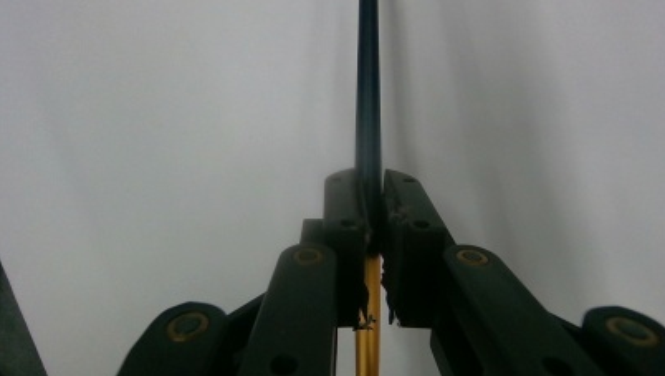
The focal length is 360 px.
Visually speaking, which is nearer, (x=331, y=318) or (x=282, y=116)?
(x=331, y=318)

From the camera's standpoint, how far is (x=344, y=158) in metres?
0.150

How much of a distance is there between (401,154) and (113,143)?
4.84 inches

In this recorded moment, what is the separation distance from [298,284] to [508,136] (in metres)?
0.120

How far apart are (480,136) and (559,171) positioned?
3.6 centimetres

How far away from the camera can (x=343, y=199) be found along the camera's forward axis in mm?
86

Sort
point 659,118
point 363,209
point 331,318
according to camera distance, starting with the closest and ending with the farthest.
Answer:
point 331,318, point 363,209, point 659,118

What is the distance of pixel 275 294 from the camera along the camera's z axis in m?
0.062

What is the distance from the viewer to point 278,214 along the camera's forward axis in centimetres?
15.3

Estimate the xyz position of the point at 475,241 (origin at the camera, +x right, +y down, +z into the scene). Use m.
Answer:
(0.060, 0.022, 0.151)

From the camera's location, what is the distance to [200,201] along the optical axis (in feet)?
0.506

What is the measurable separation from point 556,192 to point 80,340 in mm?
217

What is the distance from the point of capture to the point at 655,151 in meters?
0.145

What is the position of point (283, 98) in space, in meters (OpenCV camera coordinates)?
(-0.020, -0.037, 0.150)

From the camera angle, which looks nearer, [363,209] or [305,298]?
[305,298]

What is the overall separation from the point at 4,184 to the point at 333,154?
14.5 cm

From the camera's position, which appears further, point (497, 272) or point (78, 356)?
point (78, 356)

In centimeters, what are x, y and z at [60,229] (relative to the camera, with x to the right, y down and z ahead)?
(-12.0, 1.8, 15.8)

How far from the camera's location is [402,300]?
78mm

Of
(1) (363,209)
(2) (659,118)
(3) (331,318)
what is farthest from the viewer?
(2) (659,118)

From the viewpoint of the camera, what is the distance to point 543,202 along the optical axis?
0.148 m

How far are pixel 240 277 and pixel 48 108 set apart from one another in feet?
0.362

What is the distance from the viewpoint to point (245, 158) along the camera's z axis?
0.152 metres
